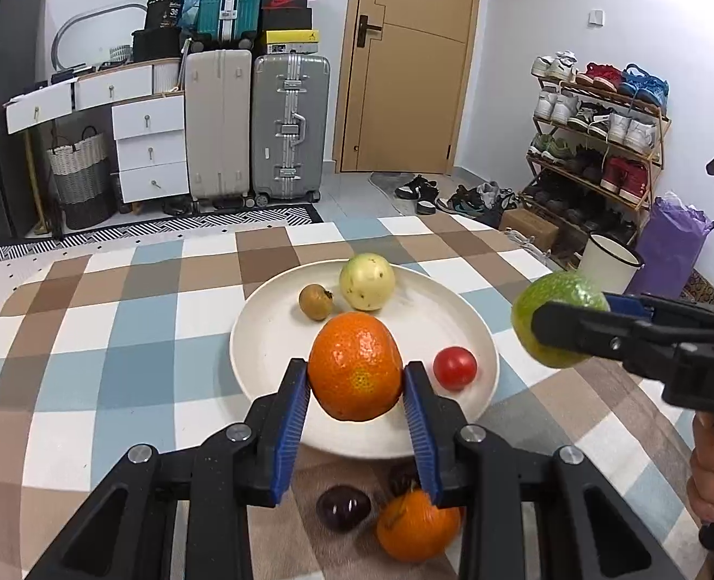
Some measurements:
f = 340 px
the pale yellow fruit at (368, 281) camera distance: 350 millimetres
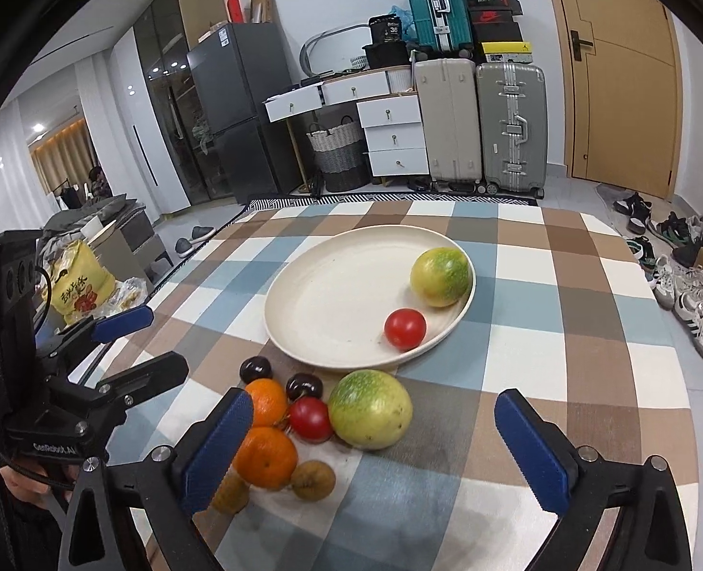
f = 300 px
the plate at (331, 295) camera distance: 355 millimetres
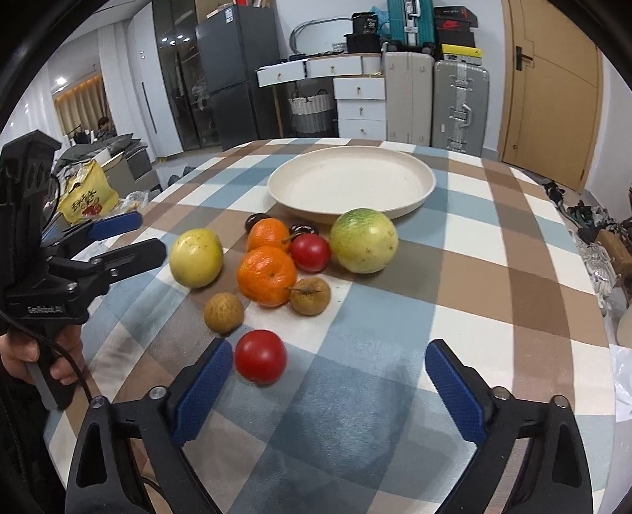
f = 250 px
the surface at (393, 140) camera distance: 1769 millimetres
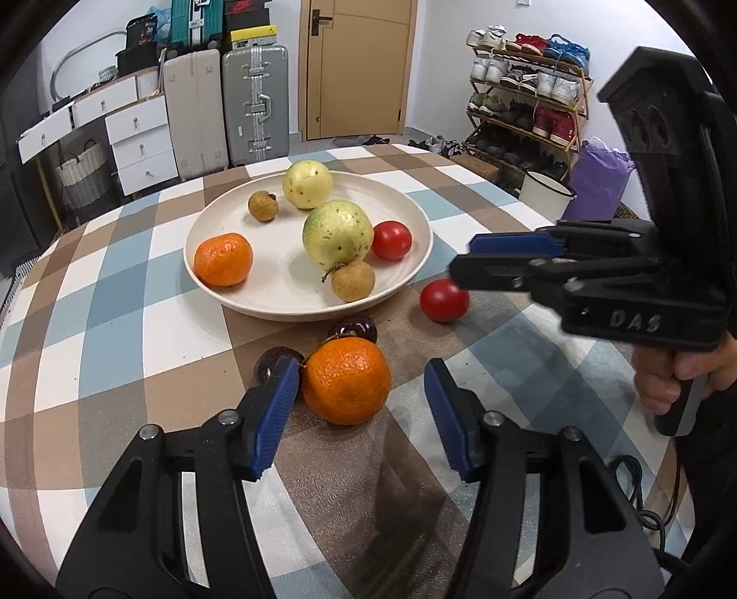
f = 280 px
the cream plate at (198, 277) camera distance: 219 millimetres
